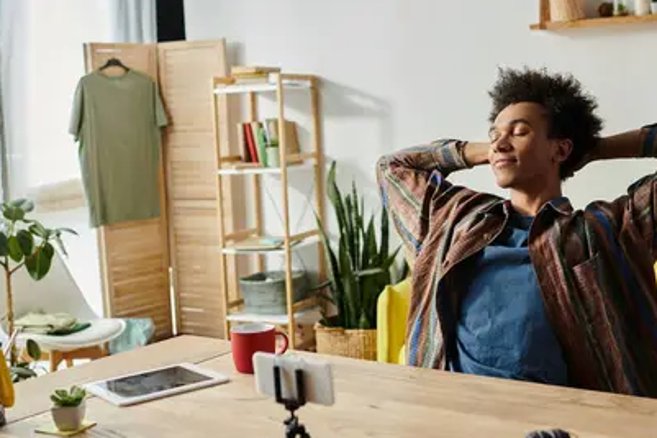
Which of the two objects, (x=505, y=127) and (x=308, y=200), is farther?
(x=308, y=200)

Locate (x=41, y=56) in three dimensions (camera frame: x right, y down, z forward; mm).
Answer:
(-1341, -759, 4711)

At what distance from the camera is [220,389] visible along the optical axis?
5.67ft

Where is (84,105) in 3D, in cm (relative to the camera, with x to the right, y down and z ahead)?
(-115, -53, 475)

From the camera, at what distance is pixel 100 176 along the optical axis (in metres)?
4.83

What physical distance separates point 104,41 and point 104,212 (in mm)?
898

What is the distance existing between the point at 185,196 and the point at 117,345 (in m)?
1.02

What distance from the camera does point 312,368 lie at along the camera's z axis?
1.33 metres

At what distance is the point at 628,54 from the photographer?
13.0 ft

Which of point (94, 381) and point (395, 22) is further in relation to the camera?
point (395, 22)

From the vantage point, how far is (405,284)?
11.6 ft

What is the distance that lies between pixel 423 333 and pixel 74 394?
0.83m

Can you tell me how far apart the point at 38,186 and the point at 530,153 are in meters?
3.14

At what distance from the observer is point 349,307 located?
14.6 ft

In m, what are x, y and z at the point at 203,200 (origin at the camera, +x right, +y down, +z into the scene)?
(-0.63, -0.09, 5.11)

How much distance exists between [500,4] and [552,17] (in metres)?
0.29

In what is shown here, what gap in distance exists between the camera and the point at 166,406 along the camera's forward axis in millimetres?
1654

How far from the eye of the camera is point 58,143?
15.8 feet

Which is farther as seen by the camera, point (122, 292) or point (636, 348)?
point (122, 292)

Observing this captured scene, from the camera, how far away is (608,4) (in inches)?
155

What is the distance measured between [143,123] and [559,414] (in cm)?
385

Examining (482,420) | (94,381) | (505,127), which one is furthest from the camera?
(505,127)

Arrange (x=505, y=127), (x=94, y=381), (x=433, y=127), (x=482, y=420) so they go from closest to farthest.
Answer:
(x=482, y=420)
(x=94, y=381)
(x=505, y=127)
(x=433, y=127)
